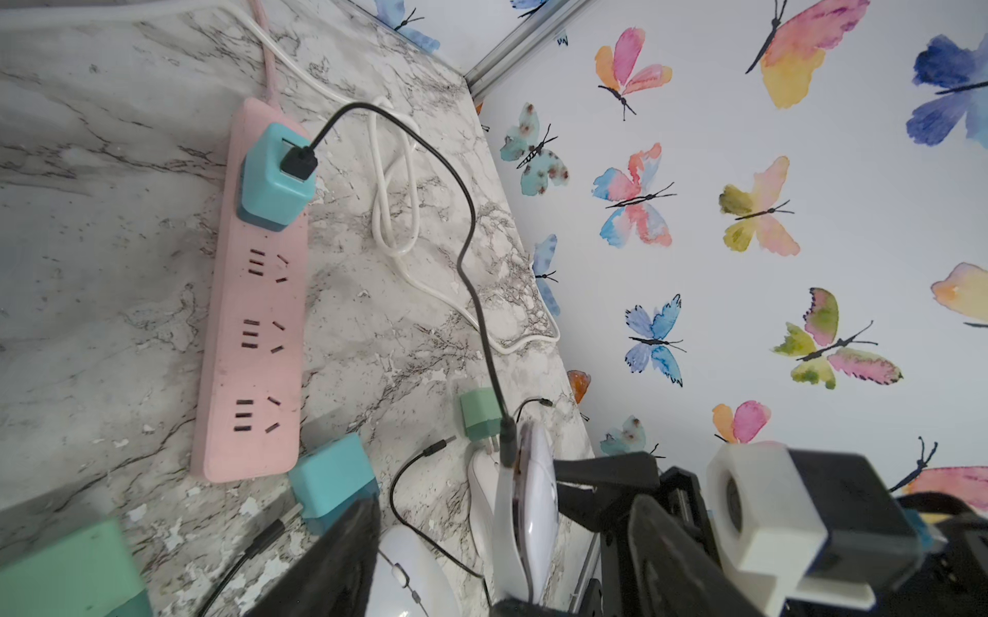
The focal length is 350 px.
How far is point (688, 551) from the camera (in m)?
0.072
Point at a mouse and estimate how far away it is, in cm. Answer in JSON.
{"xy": [409, 585], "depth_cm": 23.9}
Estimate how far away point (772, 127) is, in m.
0.465
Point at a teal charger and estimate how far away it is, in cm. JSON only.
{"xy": [276, 196], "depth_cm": 19.1}
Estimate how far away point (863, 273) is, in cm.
44.5
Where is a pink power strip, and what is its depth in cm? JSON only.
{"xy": [245, 444], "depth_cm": 18.1}
